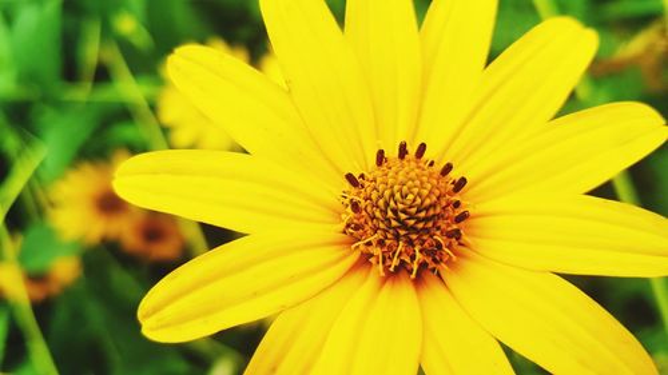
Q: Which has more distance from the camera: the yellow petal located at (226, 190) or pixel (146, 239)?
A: Pixel (146, 239).
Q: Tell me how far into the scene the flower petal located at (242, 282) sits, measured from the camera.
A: ~0.163 m.
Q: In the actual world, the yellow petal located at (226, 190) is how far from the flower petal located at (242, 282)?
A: ~0.012 m.
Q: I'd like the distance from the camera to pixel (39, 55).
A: ~0.223 m.
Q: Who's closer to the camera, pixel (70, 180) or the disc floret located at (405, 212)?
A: The disc floret located at (405, 212).
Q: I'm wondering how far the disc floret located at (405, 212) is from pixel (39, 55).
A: ~0.080 m.
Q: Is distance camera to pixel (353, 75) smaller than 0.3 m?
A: Yes.
